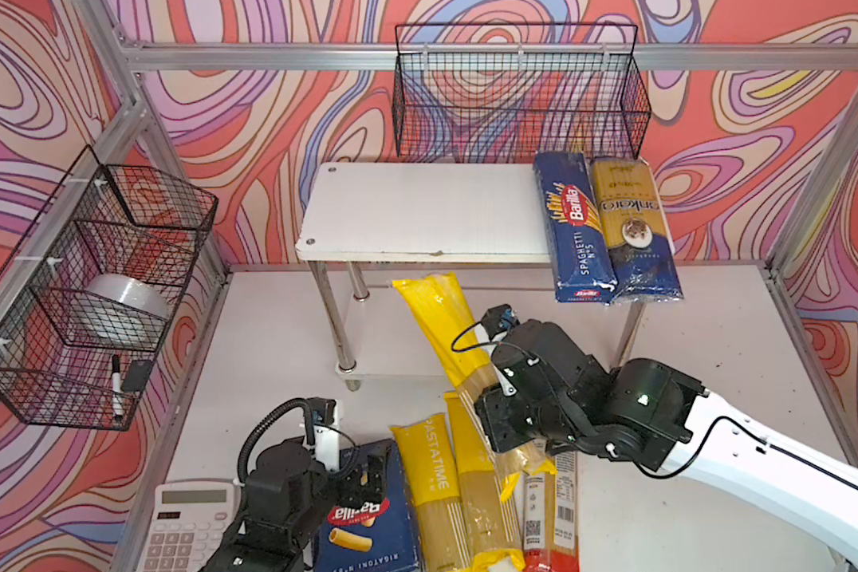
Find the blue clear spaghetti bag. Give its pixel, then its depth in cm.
(647, 270), 70.7 cm
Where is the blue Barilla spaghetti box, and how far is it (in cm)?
(583, 274), 68.9 cm
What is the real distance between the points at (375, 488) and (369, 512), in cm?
10.9
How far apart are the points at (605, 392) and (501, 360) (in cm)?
9.8
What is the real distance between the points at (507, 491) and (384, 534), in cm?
23.9
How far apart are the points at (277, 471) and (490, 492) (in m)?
0.383
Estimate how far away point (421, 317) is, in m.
0.725
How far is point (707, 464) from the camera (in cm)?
45.7
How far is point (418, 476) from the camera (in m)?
0.916
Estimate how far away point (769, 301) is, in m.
1.198
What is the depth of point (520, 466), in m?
0.659
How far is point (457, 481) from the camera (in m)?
0.908
